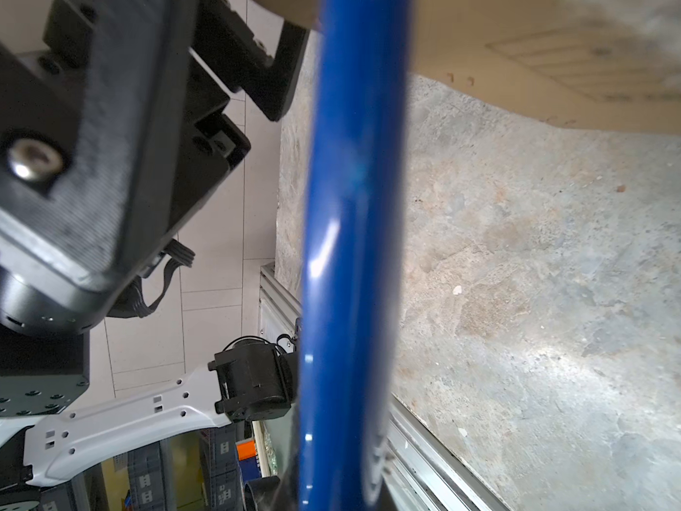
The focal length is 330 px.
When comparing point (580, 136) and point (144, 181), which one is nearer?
point (144, 181)

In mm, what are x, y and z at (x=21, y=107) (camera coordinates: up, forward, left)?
(24, 58, 56)

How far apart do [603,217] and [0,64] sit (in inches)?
9.51

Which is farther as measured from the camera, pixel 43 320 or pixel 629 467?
pixel 629 467

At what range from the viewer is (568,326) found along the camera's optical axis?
0.20 metres

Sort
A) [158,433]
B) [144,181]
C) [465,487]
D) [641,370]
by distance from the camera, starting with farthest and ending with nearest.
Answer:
[158,433]
[465,487]
[641,370]
[144,181]

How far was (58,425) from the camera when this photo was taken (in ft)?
0.99

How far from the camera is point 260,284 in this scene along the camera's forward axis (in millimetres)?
711

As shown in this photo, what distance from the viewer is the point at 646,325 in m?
0.17

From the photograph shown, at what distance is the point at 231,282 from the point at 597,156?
0.62 m

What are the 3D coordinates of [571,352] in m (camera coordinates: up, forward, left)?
(-0.056, 0.200, -0.139)

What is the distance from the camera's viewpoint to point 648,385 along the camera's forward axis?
17.0cm

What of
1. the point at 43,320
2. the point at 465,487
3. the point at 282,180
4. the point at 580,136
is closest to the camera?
the point at 43,320

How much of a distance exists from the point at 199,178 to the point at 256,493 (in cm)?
36.1

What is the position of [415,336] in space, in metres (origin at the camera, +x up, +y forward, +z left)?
(-0.074, 0.313, -0.070)

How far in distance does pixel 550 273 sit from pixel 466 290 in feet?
0.21

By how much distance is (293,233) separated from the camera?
553 mm

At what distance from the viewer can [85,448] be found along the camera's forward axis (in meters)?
0.30

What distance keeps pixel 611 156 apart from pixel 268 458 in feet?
2.44

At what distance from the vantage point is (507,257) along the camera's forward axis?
0.24 meters

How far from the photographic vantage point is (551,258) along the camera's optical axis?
211 mm

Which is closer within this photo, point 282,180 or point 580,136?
point 580,136

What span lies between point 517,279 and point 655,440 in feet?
0.34
